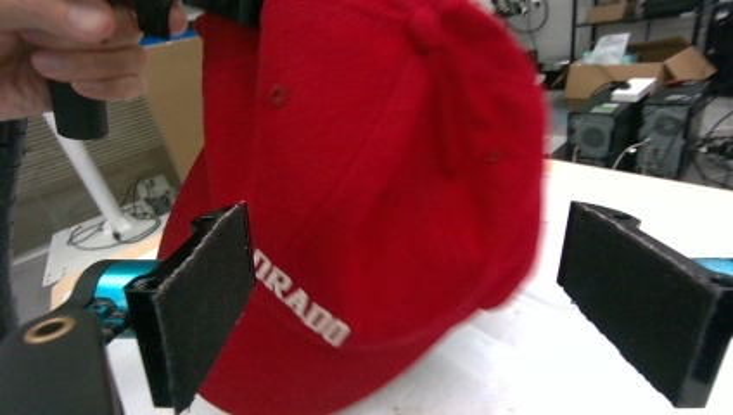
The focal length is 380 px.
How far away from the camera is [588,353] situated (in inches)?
9.15

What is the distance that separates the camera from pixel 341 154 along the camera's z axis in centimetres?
13.6

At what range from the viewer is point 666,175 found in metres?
1.476

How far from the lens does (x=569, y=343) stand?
0.241 meters

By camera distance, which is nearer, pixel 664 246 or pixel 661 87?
pixel 664 246

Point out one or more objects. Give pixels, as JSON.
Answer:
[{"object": "cap", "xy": [372, 156]}]

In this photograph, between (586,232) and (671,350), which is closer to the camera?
(671,350)

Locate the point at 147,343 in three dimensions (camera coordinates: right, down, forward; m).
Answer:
(-0.036, 0.022, 0.061)

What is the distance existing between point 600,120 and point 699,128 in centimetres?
44.6

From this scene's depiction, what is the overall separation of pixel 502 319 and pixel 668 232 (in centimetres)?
17.5

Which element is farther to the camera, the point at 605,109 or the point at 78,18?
the point at 605,109

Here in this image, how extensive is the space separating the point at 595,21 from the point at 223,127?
128.69 inches

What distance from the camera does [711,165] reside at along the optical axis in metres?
1.532

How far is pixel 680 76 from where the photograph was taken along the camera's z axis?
80.33 inches

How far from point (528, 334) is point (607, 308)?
188 mm

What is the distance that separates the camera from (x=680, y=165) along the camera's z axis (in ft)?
4.742

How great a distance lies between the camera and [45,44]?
0.540 ft

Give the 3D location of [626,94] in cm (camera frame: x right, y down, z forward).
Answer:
(100.3, -43.4, 143.7)
